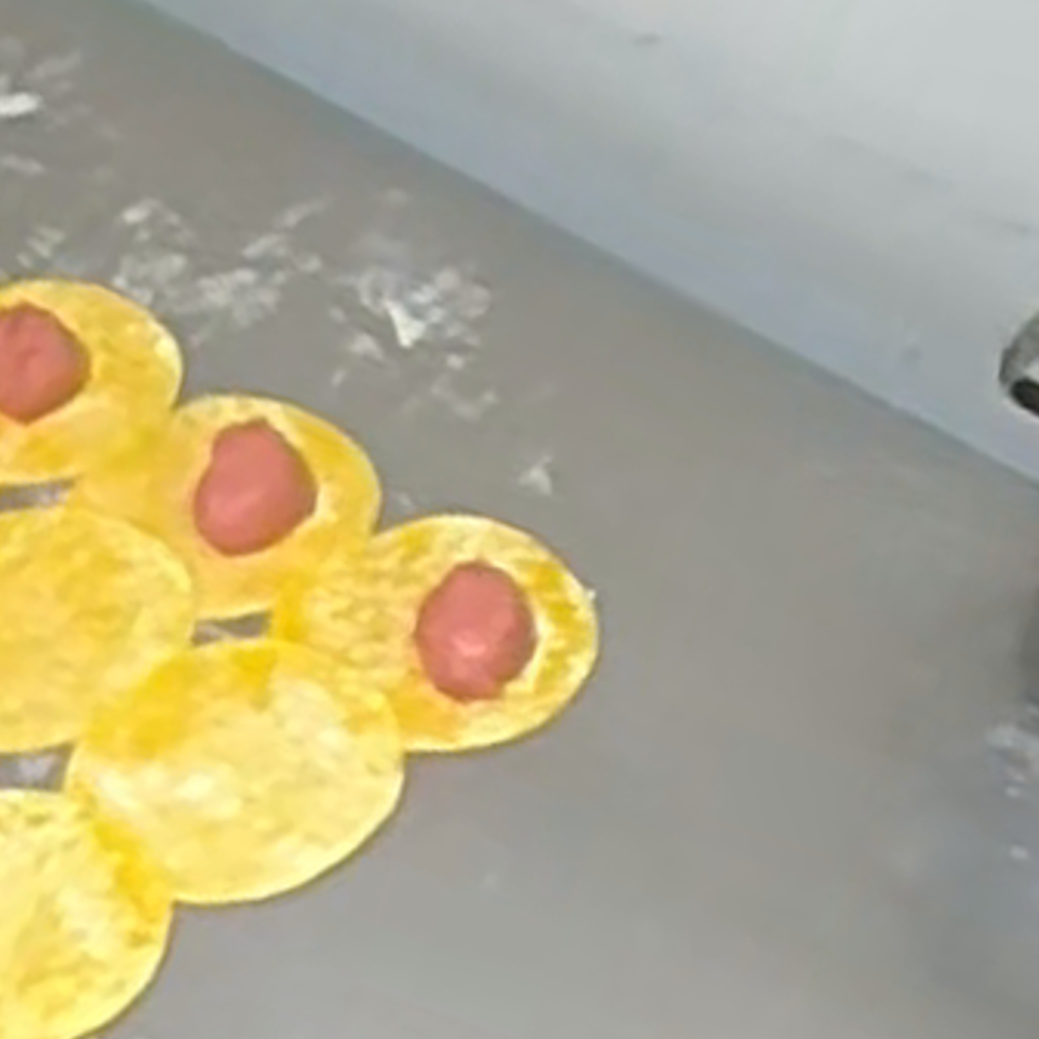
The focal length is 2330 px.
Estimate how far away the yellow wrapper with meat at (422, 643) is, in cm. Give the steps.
Opposite edges: (365, 542), (552, 721)
Real span ≈ 7.6 cm
Apparent span = √((552 - 365)² + (721 - 542)²) = 259 px
Depth = focal length · real span / apparent span = 2330 · 7.6 / 259 = 68.4 cm
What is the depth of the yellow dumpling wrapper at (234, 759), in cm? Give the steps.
Opposite edges: (164, 890), (380, 693)
Real span ≈ 8.3 cm
Apparent span = √((380 - 164)² + (890 - 693)²) = 292 px
Depth = focal length · real span / apparent span = 2330 · 8.3 / 292 = 66.2 cm
